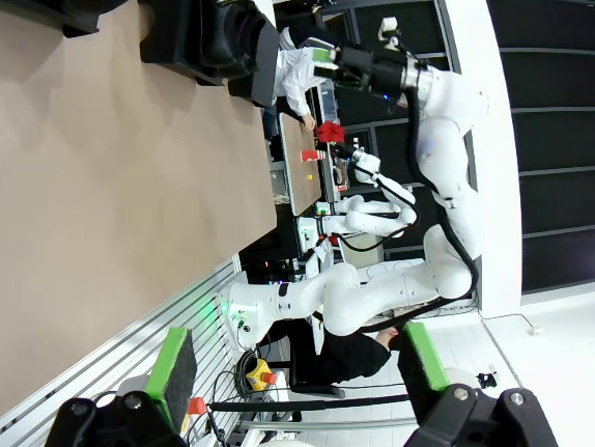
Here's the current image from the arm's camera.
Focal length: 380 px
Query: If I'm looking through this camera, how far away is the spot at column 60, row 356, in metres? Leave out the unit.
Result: 0.330
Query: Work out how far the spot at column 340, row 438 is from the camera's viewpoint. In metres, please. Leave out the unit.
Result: 2.505
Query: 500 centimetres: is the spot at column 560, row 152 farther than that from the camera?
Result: nope
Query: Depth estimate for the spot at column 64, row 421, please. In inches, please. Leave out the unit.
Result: 3.3
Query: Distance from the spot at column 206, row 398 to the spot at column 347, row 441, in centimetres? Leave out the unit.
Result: 204.4
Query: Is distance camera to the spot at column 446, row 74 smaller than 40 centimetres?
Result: nope
